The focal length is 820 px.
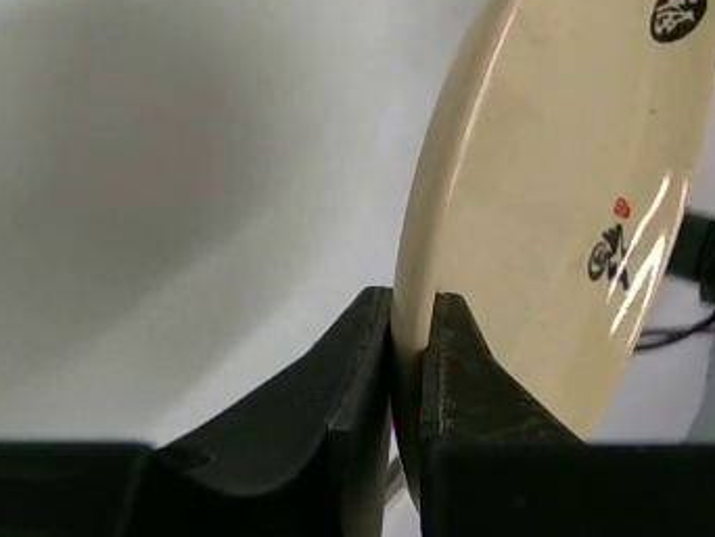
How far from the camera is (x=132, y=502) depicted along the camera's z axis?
1.58 inches

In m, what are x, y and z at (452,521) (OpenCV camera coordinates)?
(0.004, 0.010, 0.033)

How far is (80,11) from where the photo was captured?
0.238m

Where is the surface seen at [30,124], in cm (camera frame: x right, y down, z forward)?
(-9.1, -4.1, 23.8)

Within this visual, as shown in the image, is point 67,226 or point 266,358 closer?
point 67,226

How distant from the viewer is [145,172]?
27.4 cm

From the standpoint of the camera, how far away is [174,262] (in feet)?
0.974

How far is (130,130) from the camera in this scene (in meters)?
0.265

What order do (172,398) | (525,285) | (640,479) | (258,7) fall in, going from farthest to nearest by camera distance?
(172,398), (258,7), (525,285), (640,479)

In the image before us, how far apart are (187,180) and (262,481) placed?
233 millimetres

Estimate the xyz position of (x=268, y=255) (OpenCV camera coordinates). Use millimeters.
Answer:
(-35, -5, 334)

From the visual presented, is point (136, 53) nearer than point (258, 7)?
Yes

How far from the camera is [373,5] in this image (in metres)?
0.337

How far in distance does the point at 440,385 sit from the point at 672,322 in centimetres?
77.2

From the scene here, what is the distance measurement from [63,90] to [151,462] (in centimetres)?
22.3

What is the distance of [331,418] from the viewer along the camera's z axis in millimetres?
89

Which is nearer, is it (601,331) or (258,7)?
(601,331)

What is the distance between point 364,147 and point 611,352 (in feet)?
0.559

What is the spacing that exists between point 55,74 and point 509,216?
139 millimetres

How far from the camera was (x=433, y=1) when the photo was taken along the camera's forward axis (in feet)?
1.207

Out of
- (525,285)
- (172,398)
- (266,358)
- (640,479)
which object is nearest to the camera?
(640,479)

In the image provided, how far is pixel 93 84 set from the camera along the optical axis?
250mm

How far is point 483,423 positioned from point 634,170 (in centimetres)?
15.2
